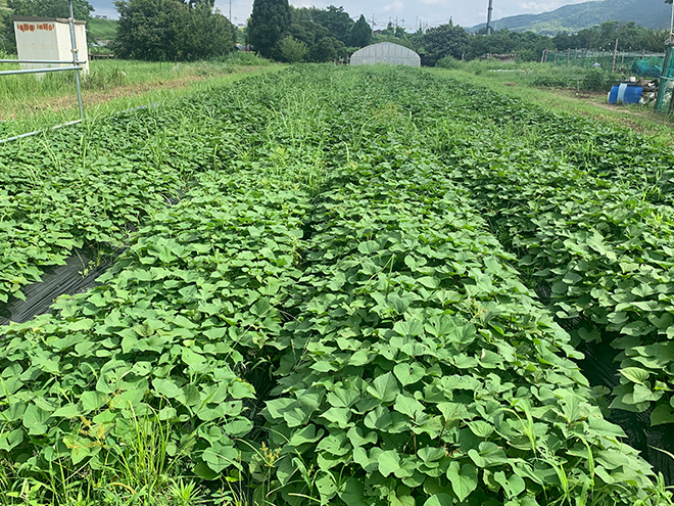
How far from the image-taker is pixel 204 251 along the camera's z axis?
11.5 feet

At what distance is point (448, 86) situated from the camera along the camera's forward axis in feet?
58.4

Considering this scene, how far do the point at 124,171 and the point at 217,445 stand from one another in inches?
176

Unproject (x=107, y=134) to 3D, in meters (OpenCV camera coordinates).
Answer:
(-3.42, -1.77, 7.28)

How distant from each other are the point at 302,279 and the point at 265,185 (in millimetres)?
2178

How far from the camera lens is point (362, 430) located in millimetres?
1959

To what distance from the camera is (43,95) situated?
11.5 m

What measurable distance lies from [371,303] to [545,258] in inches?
78.6

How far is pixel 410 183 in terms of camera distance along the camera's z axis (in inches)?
195

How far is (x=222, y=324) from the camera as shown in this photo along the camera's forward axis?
2.78 meters

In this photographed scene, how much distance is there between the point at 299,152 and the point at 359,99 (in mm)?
6205

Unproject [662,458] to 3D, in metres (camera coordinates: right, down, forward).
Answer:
(1.66, 1.05, 2.39)

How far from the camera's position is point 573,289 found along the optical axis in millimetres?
3203

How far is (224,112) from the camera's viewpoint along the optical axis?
10.1 m

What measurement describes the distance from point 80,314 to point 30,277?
1.24 m

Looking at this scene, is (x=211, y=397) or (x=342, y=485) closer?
(x=342, y=485)

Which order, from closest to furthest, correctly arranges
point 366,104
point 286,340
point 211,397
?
point 211,397 → point 286,340 → point 366,104

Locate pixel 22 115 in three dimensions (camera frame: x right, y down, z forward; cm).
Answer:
(-544, -239, 850)

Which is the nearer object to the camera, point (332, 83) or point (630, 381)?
point (630, 381)

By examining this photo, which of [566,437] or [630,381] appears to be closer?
[566,437]

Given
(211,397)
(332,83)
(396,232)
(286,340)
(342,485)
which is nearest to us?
(342,485)

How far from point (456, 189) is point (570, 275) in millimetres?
1959

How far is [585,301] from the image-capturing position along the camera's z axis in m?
3.17
